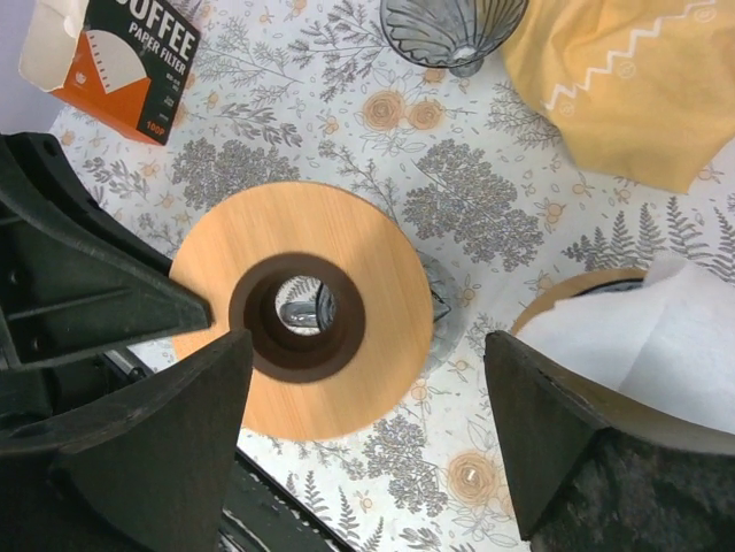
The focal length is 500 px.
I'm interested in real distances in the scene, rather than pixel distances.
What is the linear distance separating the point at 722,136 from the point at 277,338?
324mm

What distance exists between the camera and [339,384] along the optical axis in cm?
22.4

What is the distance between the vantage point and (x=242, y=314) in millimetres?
224

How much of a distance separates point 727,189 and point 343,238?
0.32m

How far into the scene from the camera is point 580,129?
0.34 metres

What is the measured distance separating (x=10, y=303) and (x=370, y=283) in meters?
0.15

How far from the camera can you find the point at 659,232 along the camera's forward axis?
1.216 ft

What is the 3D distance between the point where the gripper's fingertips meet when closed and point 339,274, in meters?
0.07

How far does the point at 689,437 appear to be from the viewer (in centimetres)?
7.0

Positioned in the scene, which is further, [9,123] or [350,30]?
[9,123]

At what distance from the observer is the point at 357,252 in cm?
21.5

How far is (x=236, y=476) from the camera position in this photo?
451mm

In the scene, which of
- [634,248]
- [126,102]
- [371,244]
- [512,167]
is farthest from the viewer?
[126,102]

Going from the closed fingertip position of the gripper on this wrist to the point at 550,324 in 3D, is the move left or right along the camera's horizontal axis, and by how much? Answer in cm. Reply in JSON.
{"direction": "right", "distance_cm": 6.9}

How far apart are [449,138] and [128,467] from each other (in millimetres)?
404

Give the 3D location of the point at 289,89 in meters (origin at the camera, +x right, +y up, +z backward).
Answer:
(-0.077, 0.185, -0.495)

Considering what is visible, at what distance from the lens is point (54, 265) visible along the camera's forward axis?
0.21m

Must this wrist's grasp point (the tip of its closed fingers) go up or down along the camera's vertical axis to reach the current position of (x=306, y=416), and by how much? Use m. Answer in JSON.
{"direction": "down", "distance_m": 0.045}

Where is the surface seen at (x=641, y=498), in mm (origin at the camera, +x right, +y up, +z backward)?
(36, -29, -63)

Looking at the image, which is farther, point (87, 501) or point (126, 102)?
point (126, 102)

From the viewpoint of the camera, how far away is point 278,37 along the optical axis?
508mm

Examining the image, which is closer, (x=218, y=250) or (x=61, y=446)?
(x=61, y=446)

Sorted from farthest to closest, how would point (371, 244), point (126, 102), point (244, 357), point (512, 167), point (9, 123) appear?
point (9, 123), point (126, 102), point (512, 167), point (371, 244), point (244, 357)

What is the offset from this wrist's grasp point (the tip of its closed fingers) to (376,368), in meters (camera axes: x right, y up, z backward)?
(0.004, -0.021, -0.072)

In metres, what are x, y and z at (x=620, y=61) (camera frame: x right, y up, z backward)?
(0.172, 0.146, -0.336)

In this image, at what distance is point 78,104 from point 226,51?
0.16m

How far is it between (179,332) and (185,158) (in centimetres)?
35.6
